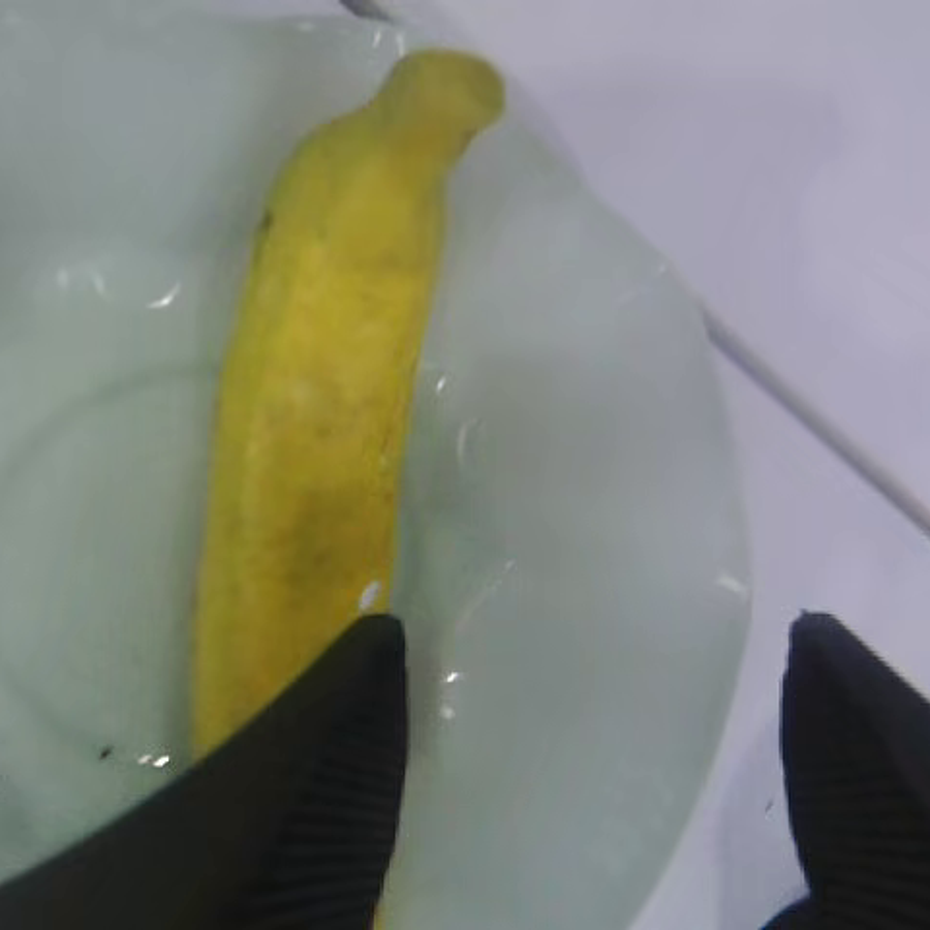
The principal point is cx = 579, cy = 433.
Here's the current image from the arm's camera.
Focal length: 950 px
Estimate the banana's position minus the fingertip point, component-wise along the camera axes x right, y down, z forward, in cm.
-5.4, -3.9, 6.7
